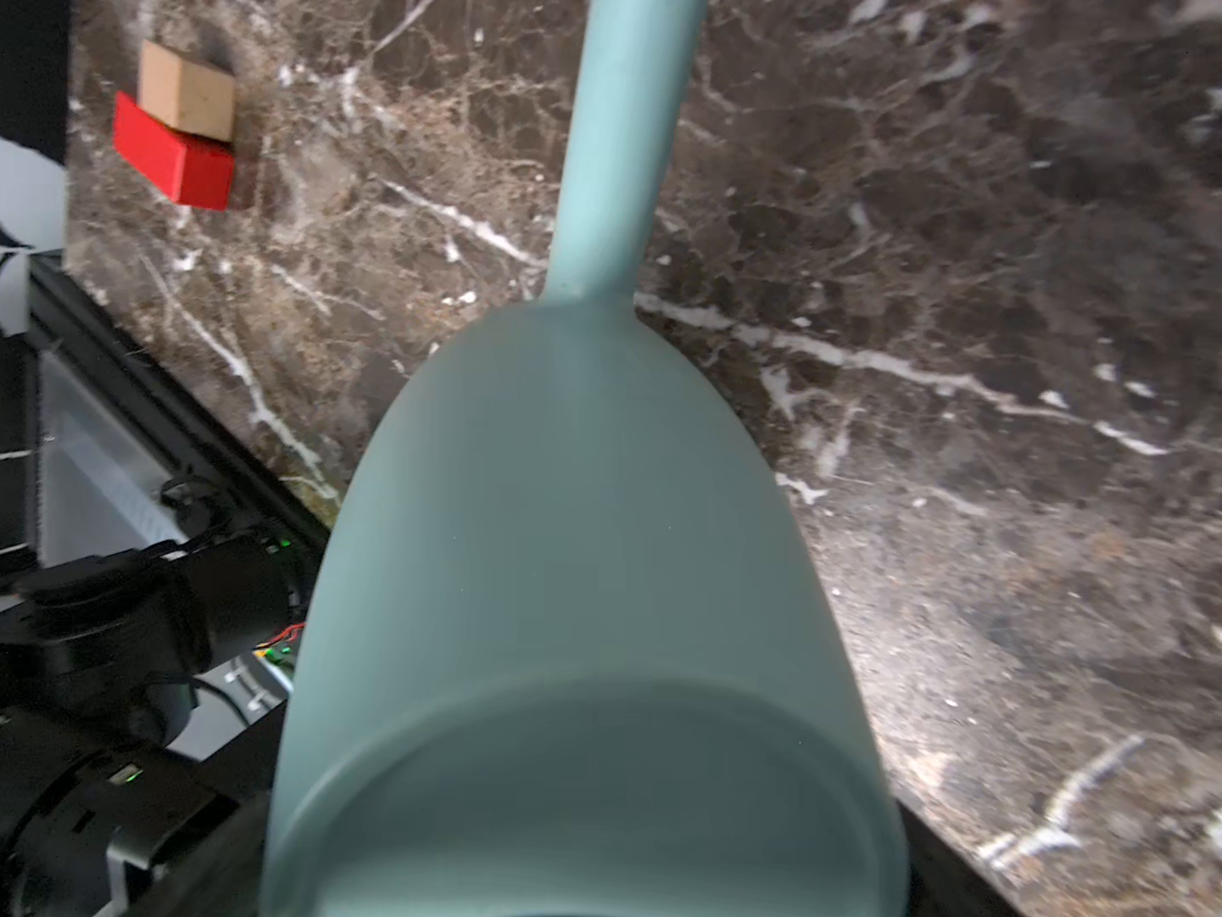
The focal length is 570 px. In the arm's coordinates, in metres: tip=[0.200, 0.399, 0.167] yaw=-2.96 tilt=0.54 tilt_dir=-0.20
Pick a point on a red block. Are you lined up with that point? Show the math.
Red block: at (184, 162)
Where the gripper would land: (758, 534)
Gap right in the image ≈ -0.289 m
Gap up in the image ≈ 0.145 m
Image right, in the arm's axes = (cos(yaw), sin(yaw)) = (cos(-2.96), sin(-2.96)) = (-0.984, -0.181)
Image up, in the arm's axes = (-sin(yaw), cos(yaw)) = (0.181, -0.984)
Move = gap right × image right + gap up × image up = -0.289 × (-0.984, -0.181) + 0.145 × (0.181, -0.984) = (0.311, -0.090) m
New position = tip + move = (0.200, 0.399) + (0.311, -0.090) = (0.511, 0.309) m
Length of the move = √(0.311² + (-0.090)²) = 0.324 m
Lined up (within 0.02 m)? 0.324 ≥ 0.02, so no
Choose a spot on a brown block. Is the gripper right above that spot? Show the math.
Brown block: at (184, 91)
Where the gripper would land: (758, 534)
Gap right in the image ≈ -0.279 m
Gap up in the image ≈ 0.173 m
Image right, in the arm's axes = (cos(yaw), sin(yaw)) = (cos(-2.96), sin(-2.96)) = (-0.984, -0.181)
Image up, in the arm's axes = (-sin(yaw), cos(yaw)) = (0.181, -0.984)
Move = gap right × image right + gap up × image up = -0.279 × (-0.984, -0.181) + 0.173 × (0.181, -0.984) = (0.306, -0.120) m
New position = tip + move = (0.200, 0.399) + (0.306, -0.120) = (0.506, 0.279) m
Length of the move = √(0.306² + (-0.120)²) = 0.329 m
Lined up (within 0.02 m)? 0.329 ≥ 0.02, so no
